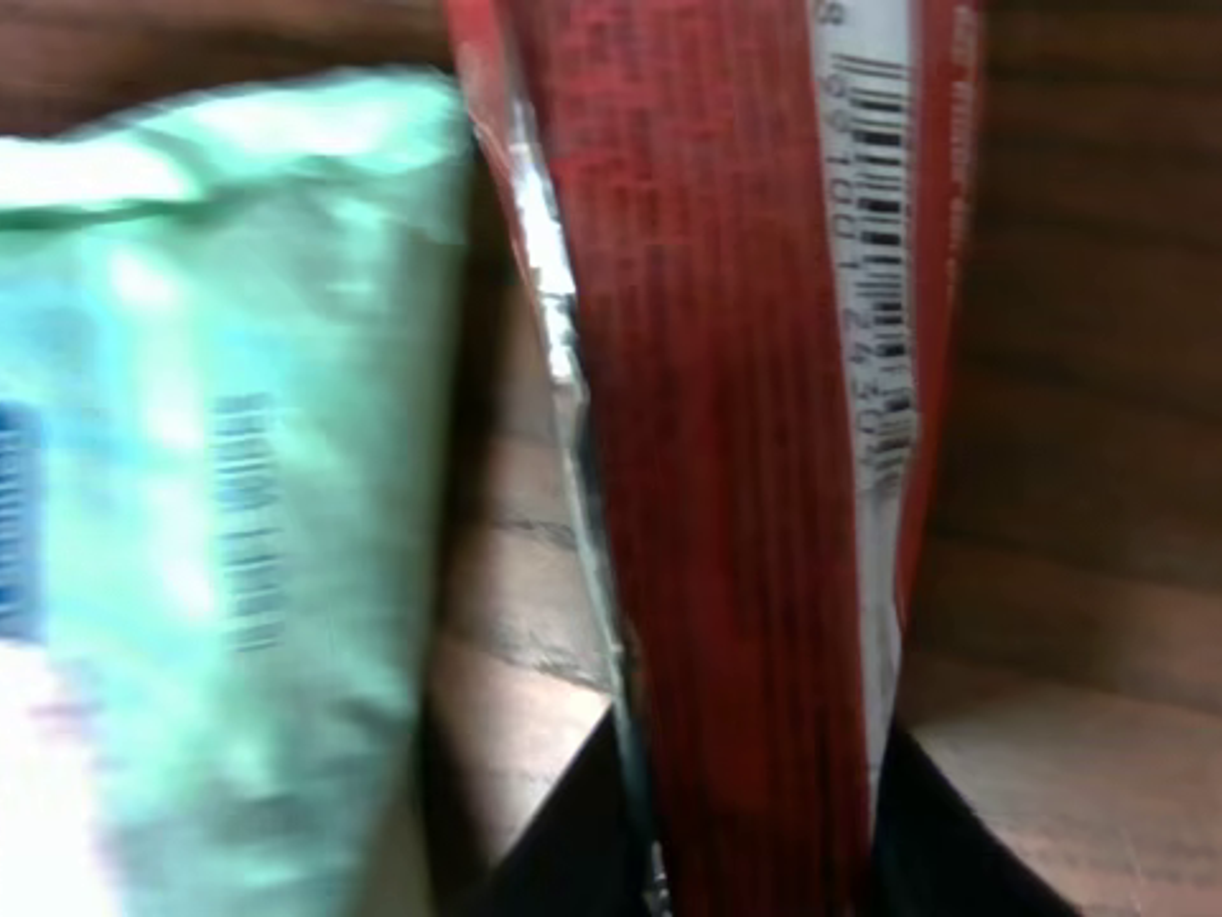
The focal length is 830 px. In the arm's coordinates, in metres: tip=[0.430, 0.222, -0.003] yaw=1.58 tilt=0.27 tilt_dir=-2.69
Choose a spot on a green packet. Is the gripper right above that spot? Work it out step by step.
Green packet: pixel (192, 258)
Where the gripper would land: (728, 737)
Offset right in the picture: about -0.040 m
Offset up in the picture: about 0.054 m
Picture right, in the arm's axes = (cos(yaw), sin(yaw)) = (cos(1.58), sin(1.58)) = (-0.009, 1.000)
Picture up, in the arm's axes = (-sin(yaw), cos(yaw)) = (-1.000, -0.009)
Move = offset right * picture right + offset up * picture up = -0.040 * (-0.009, 1.000) + 0.054 * (-1.000, -0.009) = (-0.054, -0.040) m
Goal = tip + move = (0.430, 0.222) + (-0.054, -0.040) = (0.376, 0.182) m
Length of the move = sqrt((-0.054)^2 + (-0.040)^2) = 0.067 m
Lined up (within 0.02 m)? 0.067 >= 0.02, so no
